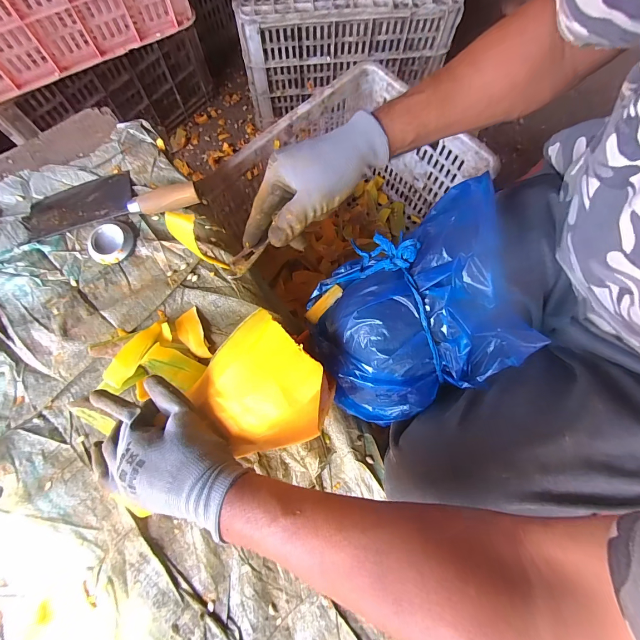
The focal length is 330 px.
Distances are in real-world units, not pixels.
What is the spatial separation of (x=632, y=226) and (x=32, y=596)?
2.206 ft

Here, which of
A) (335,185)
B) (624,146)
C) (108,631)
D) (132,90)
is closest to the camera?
(624,146)

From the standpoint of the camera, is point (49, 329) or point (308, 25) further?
point (308, 25)

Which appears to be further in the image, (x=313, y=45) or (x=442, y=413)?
(x=313, y=45)

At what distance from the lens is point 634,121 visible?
0.22 metres

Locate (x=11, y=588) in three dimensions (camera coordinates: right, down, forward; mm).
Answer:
(-352, 306, 373)

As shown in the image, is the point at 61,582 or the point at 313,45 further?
the point at 313,45

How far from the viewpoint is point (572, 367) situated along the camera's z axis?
0.34 meters

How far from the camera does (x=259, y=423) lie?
0.31 m

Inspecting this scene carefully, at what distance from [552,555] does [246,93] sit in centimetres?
121.3

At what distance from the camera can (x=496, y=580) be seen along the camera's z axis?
17.1cm

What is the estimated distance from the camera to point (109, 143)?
0.51 meters

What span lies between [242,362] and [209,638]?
321mm

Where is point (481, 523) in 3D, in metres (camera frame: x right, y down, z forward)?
(0.102, 0.128, 0.206)

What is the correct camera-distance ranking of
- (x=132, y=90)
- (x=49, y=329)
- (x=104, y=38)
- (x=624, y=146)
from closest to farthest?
(x=624, y=146) < (x=49, y=329) < (x=104, y=38) < (x=132, y=90)

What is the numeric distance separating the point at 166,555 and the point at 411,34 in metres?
1.08

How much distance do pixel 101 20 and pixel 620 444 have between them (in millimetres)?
1012

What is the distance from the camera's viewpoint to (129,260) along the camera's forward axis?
474mm

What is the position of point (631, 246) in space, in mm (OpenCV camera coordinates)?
(214, -50, 225)

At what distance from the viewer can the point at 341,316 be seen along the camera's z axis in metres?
0.34

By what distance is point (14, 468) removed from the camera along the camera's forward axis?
0.41 m

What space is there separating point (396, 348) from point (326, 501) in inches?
5.55

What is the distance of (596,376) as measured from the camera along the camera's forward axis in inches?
13.03
